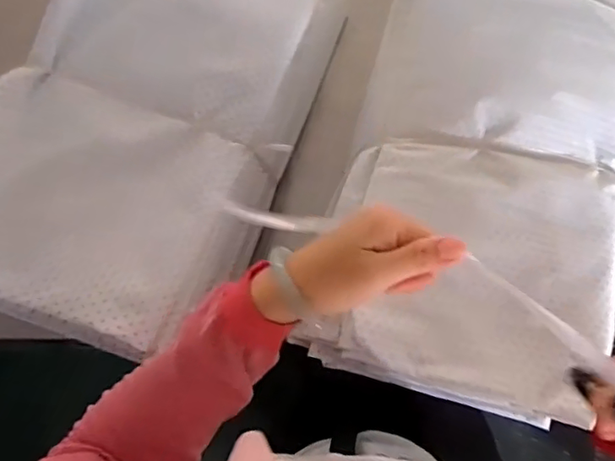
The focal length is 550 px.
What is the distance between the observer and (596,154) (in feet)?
1.845

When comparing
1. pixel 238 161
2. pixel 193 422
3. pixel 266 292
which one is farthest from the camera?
pixel 238 161

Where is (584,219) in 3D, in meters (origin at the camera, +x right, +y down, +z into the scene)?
(0.281, -0.011, 0.531)

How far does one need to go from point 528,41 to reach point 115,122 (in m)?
0.462

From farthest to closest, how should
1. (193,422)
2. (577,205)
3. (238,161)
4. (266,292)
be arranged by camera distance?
(238,161) > (577,205) > (193,422) > (266,292)

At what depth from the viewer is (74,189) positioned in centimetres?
57.2

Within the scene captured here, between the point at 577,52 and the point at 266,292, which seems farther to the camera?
the point at 577,52

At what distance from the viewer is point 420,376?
513mm

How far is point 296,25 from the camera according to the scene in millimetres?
635

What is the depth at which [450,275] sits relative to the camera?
529 mm

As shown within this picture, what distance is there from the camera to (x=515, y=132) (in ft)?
1.806

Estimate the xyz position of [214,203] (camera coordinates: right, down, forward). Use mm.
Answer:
(-93, -30, 567)

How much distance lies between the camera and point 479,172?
21.66 inches

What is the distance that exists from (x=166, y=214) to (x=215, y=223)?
4.9cm

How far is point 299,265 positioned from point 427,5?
398mm

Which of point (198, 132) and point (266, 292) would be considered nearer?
point (266, 292)

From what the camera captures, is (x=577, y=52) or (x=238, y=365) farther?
(x=577, y=52)

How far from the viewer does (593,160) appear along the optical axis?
56.1cm

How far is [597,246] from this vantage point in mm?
523

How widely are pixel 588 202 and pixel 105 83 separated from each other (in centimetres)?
52.6

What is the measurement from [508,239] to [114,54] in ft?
1.530

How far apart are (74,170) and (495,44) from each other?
47.0 centimetres

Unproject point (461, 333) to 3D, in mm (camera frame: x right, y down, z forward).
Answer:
(148, 97, 520)
